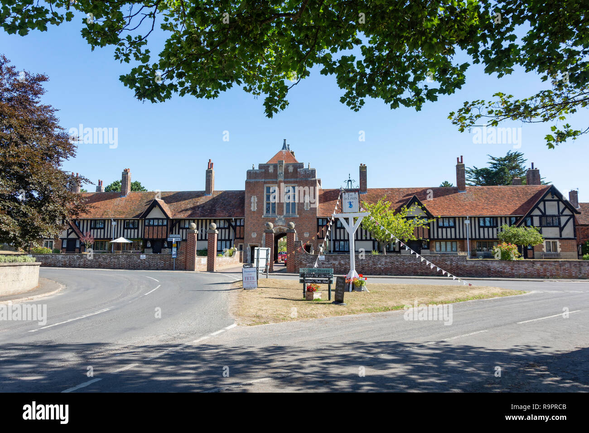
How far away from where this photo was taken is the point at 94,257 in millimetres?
31562

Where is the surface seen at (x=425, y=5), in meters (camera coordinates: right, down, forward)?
(2.34, -3.78, 6.33)

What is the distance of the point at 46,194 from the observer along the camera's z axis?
17266 millimetres

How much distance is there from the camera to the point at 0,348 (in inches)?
270

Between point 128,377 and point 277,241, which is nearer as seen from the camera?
point 128,377

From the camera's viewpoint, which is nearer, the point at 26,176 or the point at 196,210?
the point at 26,176

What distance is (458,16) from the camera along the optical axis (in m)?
6.59

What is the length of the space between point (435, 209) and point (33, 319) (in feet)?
119

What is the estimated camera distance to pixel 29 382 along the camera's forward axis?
4949 millimetres

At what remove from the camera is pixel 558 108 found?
293 inches

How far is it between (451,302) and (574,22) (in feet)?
34.2

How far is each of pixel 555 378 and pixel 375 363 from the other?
263cm

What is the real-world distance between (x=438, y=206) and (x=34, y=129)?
3558 cm

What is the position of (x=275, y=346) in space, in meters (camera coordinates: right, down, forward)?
(-0.38, 2.62, 7.12)

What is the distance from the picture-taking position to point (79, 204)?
812 inches

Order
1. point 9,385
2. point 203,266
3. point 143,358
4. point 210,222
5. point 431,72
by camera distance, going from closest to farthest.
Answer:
point 9,385
point 143,358
point 431,72
point 203,266
point 210,222

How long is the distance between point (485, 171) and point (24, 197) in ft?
219

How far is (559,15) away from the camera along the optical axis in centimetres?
606

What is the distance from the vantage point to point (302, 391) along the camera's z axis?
4676 millimetres

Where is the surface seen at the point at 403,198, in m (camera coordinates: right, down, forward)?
(12.60, -2.06, 40.69)

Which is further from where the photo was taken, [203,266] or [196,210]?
[196,210]

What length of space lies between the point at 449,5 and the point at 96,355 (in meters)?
9.16

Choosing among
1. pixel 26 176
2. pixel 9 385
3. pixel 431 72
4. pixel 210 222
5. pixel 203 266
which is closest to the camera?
pixel 9 385
